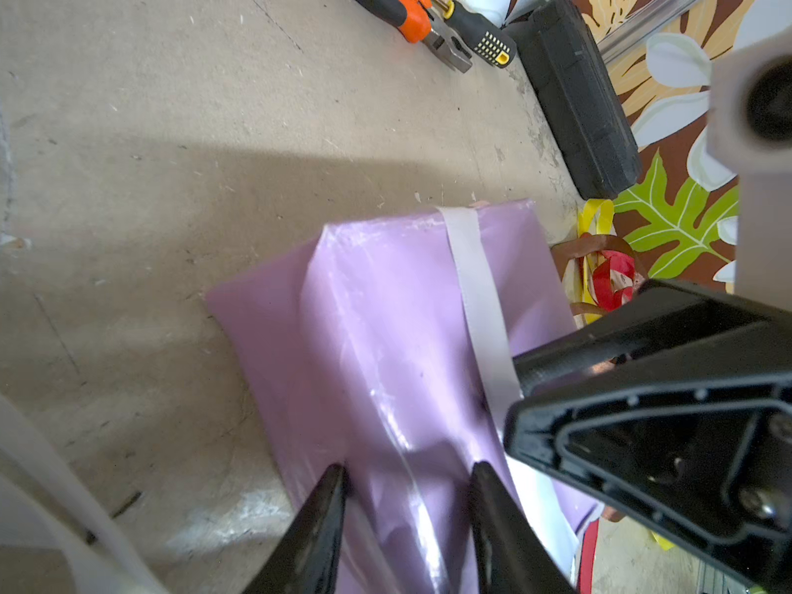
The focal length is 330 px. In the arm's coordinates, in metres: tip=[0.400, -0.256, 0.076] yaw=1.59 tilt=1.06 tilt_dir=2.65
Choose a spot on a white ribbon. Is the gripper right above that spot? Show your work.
White ribbon: pixel (473, 287)
Spot straight below the gripper: (411, 482)
Error right in the picture ≈ 0.012 m
Error up in the picture ≈ 0.055 m
Picture right, in the arm's axes = (cos(yaw), sin(yaw)) = (cos(1.59), sin(1.59)) = (-0.019, 1.000)
Picture up, in the arm's axes = (-sin(yaw), cos(yaw)) = (-1.000, -0.019)
Move = error right * picture right + error up * picture up = 0.012 * (-0.019, 1.000) + 0.055 * (-1.000, -0.019) = (-0.055, 0.011) m
New position = tip + move = (0.400, -0.256) + (-0.055, 0.011) = (0.345, -0.245) m
Distance to move = sqrt((-0.055)^2 + 0.011^2) = 0.056 m
Lined up (within 0.02 m)? 0.056 >= 0.02, so no
